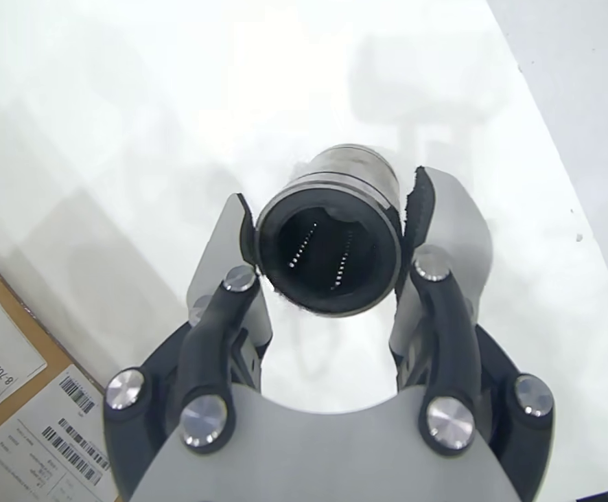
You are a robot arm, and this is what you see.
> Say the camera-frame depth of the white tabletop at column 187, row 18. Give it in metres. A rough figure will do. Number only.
0.14
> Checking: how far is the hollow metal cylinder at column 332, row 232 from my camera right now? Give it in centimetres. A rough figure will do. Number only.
12
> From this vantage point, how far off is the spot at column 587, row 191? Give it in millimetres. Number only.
637
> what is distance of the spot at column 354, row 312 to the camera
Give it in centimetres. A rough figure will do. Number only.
11
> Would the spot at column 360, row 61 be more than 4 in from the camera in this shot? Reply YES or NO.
YES
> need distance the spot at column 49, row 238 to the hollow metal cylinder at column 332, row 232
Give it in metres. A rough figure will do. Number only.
0.22
